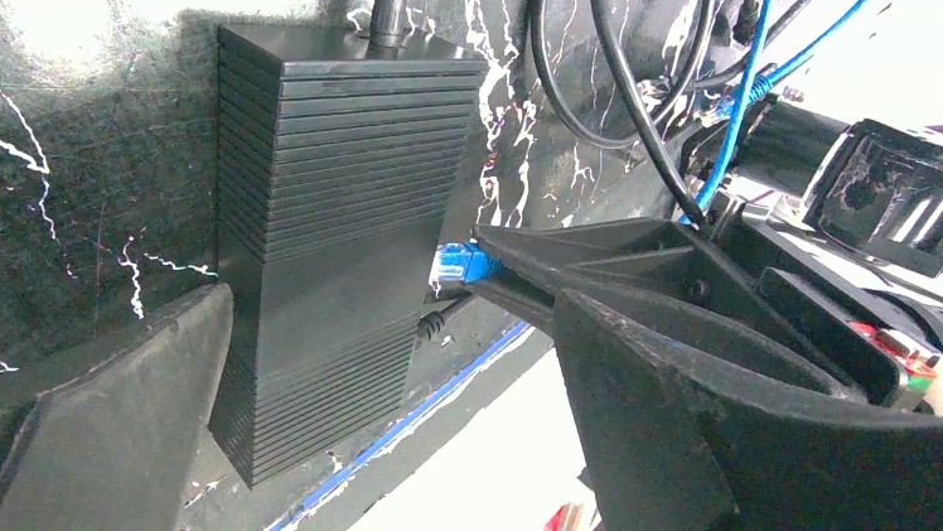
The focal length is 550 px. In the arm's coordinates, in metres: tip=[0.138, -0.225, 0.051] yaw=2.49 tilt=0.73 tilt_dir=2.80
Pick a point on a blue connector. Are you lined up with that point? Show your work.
Blue connector: pixel (465, 265)
Where the gripper would land, going straight down: (358, 271)
Offset right in the picture ≈ 0.048 m
Offset up in the picture ≈ -0.026 m
Picture right, in the arm's axes = (cos(yaw), sin(yaw)) = (cos(2.49), sin(2.49)) = (-0.795, 0.606)
Picture up, in the arm's axes = (-sin(yaw), cos(yaw)) = (-0.606, -0.795)
Move = offset right × picture right + offset up × picture up = 0.048 × (-0.795, 0.606) + (-0.026) × (-0.606, -0.795) = (-0.022, 0.050) m
Target = tip + move = (0.138, -0.225) + (-0.022, 0.050) = (0.116, -0.175) m
Distance to move = √((-0.022)² + 0.050²) = 0.055 m
Lined up (within 0.02 m)? 0.055 ≥ 0.02, so no
